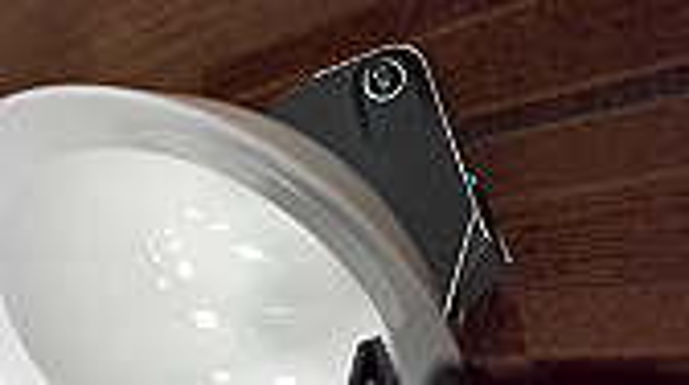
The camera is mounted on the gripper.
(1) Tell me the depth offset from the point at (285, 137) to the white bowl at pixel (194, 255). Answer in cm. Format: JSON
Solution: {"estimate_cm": 3.7}
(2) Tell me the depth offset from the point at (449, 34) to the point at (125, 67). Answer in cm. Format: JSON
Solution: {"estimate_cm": 32.4}
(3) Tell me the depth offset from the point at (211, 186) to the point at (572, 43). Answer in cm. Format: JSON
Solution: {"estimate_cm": 48.5}
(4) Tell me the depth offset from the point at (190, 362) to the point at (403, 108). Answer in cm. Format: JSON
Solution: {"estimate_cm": 33.4}
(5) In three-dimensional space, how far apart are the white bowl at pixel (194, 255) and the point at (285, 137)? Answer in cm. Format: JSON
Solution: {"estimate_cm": 7.4}
